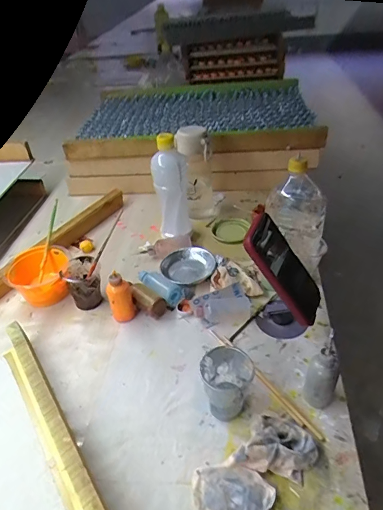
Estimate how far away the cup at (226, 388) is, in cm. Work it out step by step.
Edges: (226, 345), (226, 421)
Real span across the line of sight ≈ 9.7 cm
Span in the image = 421 − 345 = 76 px
Focal length ≈ 400 px
Distance from the camera = focal length × real span ÷ span in the image = 400 × 9.7 ÷ 76 = 51.1 cm
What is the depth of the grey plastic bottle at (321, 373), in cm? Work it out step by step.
Edges: (333, 329), (312, 407)
Real span across the line of sight ≈ 9.8 cm
Span in the image = √((333 − 312)² + (407 − 329)²) = 81 px
Distance from the camera = focal length × real span ÷ span in the image = 400 × 9.8 ÷ 81 = 48.4 cm
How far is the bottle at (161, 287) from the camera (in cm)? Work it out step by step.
Edges: (142, 270), (180, 302)
Real span across the line of sight ≈ 8.5 cm
Span in the image = √((180 − 142)² + (302 − 270)²) = 50 px
Distance from the camera = focal length × real span ÷ span in the image = 400 × 8.5 ÷ 50 = 68.0 cm
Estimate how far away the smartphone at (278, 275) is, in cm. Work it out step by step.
Edges: (250, 225), (315, 319)
Real span across the line of sight ≈ 16.4 cm
Span in the image = √((315 − 250)² + (319 − 225)²) = 114 px
Distance from the camera = focal length × real span ÷ span in the image = 400 × 16.4 ÷ 114 = 57.5 cm
